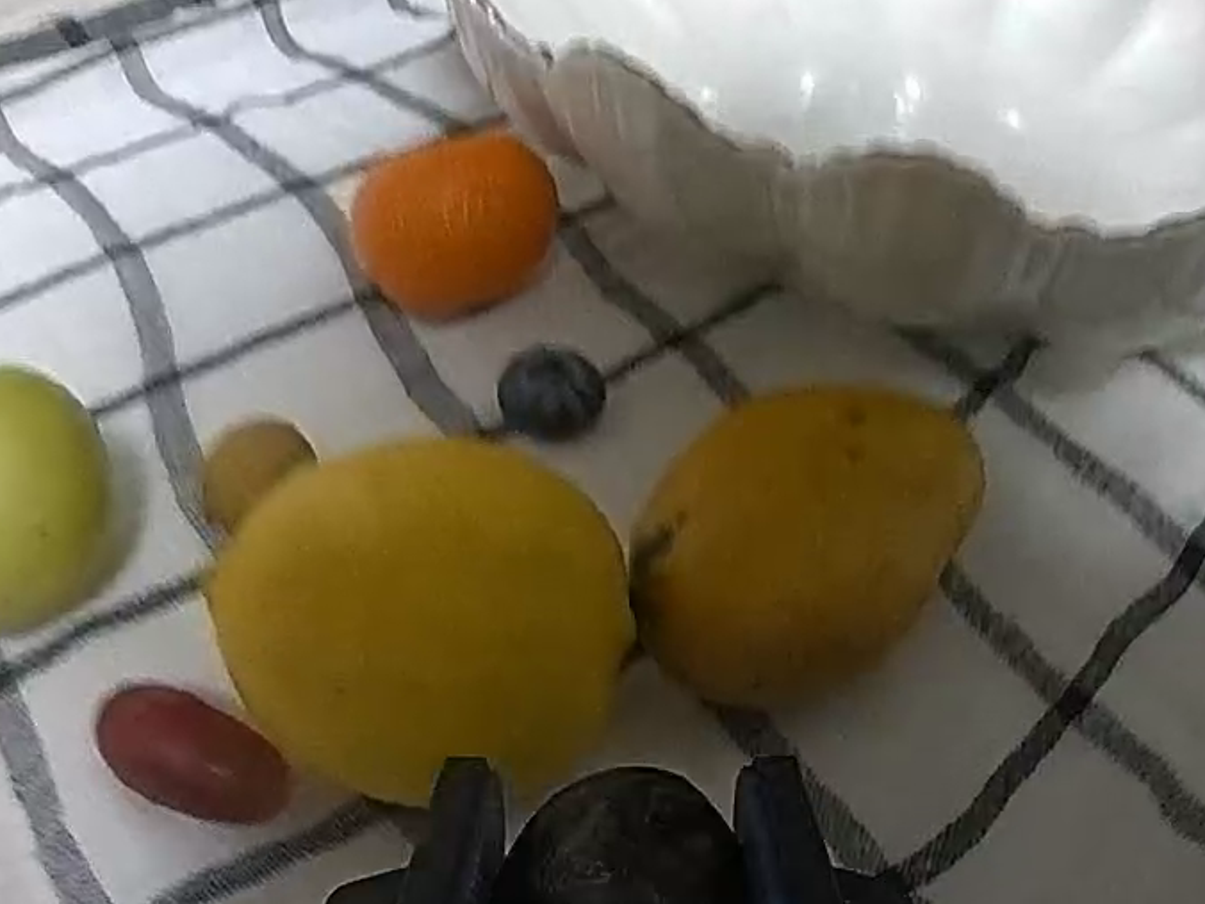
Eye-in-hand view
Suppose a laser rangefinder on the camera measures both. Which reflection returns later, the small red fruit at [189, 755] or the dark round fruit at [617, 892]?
The small red fruit.
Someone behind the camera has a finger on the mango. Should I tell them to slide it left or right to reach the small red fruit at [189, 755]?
Left.
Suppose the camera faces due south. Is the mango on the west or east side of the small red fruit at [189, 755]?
West.
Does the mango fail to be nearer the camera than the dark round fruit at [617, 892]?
Yes.
